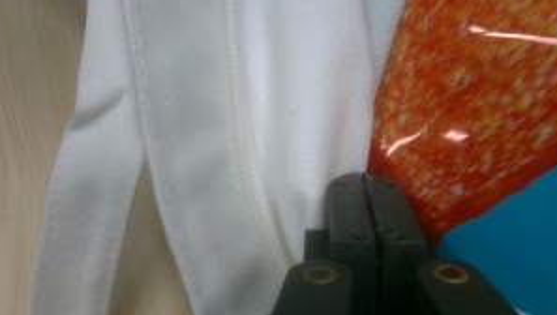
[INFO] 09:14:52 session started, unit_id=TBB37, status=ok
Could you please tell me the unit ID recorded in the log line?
The unit ID is TBB37.

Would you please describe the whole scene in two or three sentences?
White fabric with visible stitched seams lies over a light brown, wood-like surface. On the right is a glossy orange-red speckled item with a smooth blue area below it. The dark jaws of a gripper reach in from the bottom edge, and the picture is slightly blurry.

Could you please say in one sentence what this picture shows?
A dark gripper is positioned over white fabric, next to a shiny orange-red speckled item with a blue area at its lower right.

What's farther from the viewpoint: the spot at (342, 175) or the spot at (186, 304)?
the spot at (186, 304)

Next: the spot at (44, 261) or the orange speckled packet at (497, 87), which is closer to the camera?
the orange speckled packet at (497, 87)

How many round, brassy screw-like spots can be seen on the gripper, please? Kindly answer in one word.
Two

